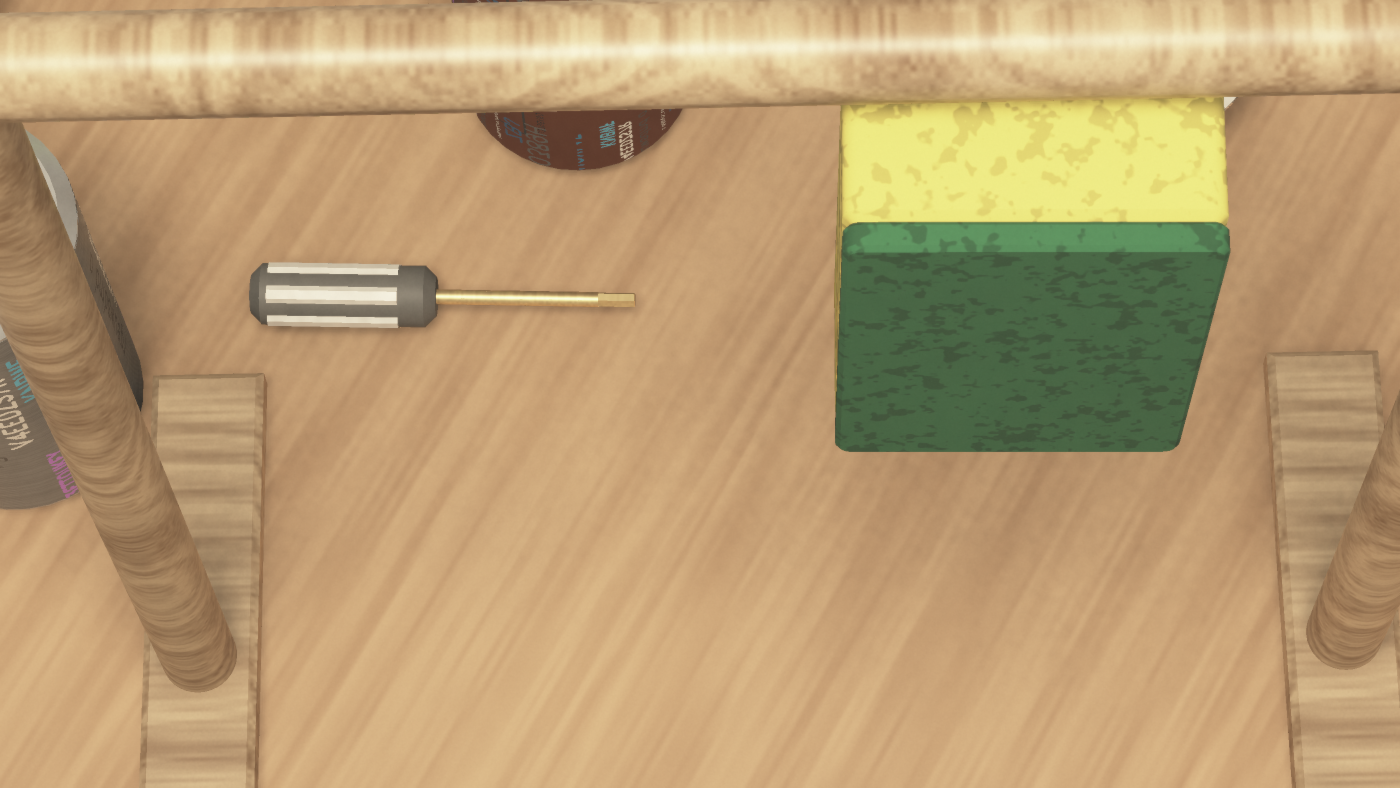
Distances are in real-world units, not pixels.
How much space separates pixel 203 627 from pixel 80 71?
1.063 feet

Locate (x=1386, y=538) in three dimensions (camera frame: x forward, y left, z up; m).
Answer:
(0.985, -0.163, -0.034)

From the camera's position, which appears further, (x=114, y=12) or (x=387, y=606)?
(x=387, y=606)

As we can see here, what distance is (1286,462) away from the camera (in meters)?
1.10

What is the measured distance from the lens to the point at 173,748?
108.1cm

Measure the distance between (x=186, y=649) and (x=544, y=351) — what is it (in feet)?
0.46

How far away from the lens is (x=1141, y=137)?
0.76 metres

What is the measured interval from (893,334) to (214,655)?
0.33 metres

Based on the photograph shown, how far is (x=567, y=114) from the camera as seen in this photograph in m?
1.11

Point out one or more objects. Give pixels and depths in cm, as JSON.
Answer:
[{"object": "screwdriver", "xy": [382, 295], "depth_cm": 111.8}]

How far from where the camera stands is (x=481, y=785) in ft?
3.57

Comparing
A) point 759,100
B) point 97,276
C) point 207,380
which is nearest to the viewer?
point 759,100

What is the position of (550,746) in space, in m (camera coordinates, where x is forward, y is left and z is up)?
(1.091, 0.039, -0.093)

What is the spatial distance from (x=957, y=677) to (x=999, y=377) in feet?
0.98

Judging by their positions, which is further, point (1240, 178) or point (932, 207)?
point (1240, 178)

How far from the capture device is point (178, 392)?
1.12m

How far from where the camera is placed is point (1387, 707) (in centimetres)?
107.9

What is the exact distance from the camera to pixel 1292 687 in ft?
3.55
